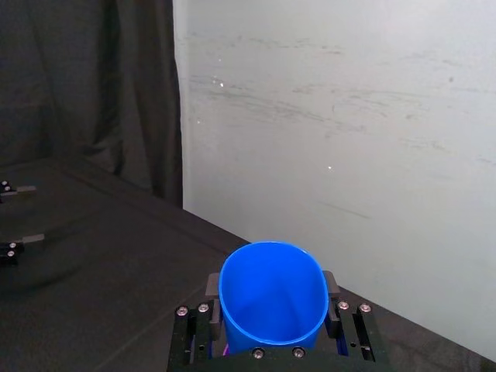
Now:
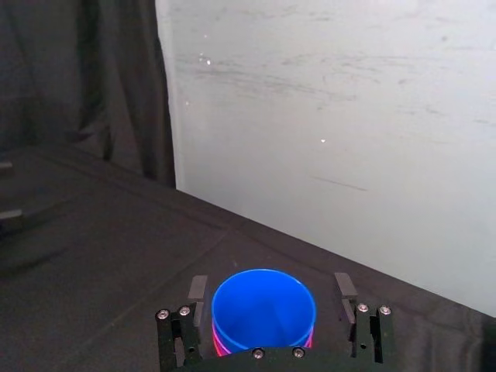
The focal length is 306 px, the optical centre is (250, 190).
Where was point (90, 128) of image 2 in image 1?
[103, 142]
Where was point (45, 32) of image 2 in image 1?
[68, 52]
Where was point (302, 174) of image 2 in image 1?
[308, 198]
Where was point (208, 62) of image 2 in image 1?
[222, 84]
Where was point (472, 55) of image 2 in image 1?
[477, 97]
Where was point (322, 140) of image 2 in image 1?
[329, 167]
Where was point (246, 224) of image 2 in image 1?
hidden
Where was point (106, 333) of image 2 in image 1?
[117, 358]
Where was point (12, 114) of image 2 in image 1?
[30, 128]
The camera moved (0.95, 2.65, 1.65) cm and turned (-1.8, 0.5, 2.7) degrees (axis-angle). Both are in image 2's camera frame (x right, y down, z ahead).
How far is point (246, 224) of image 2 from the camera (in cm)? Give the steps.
Match in image 1: hidden, so can't triangulate
Estimated depth ≈ 44.8 cm
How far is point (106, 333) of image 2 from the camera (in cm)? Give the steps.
Match in image 1: (117, 358)
Lens distortion: small
Without the rotation = (117, 358) rotated by (1.8, -0.5, -2.7) degrees = (124, 352)
Disparity in y = 352 − 333 = 19 px
Pixels from centre = 352 − 190 = 162 px
Depth = (focal length × move down − pixels from centre × move ahead) ÷ disparity = (306 × 2.65 − 162 × 1.65) ÷ 19 = (810.9 − 267.3) ÷ 19 = 543.6 ÷ 19 = 28.6 cm
